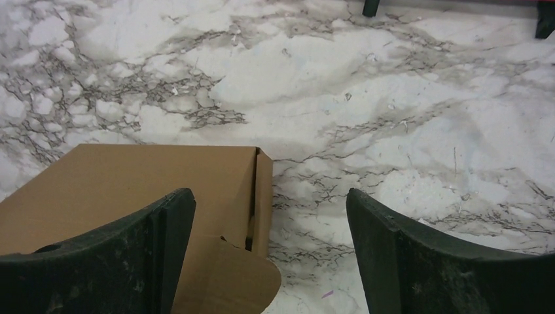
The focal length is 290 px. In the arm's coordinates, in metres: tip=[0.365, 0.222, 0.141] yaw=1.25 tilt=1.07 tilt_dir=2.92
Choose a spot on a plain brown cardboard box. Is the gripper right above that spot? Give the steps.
Plain brown cardboard box: at (107, 179)
Going straight down, the gripper lands at: (298, 202)
Offset right in the picture ≈ -0.138 m
Offset up in the picture ≈ 0.015 m
Picture right, in the arm's axes = (cos(yaw), sin(yaw)) = (cos(1.25), sin(1.25)) = (0.315, 0.949)
Picture up, in the arm's axes = (-sin(yaw), cos(yaw)) = (-0.949, 0.315)
Move = offset right × picture right + offset up × picture up = -0.138 × (0.315, 0.949) + 0.015 × (-0.949, 0.315) = (-0.058, -0.126) m
Target = tip + move = (0.365, 0.222) + (-0.058, -0.126) = (0.307, 0.096) m
Length of the move = √((-0.058)² + (-0.126)²) = 0.139 m
Lined up (within 0.02 m)? 0.139 ≥ 0.02, so no
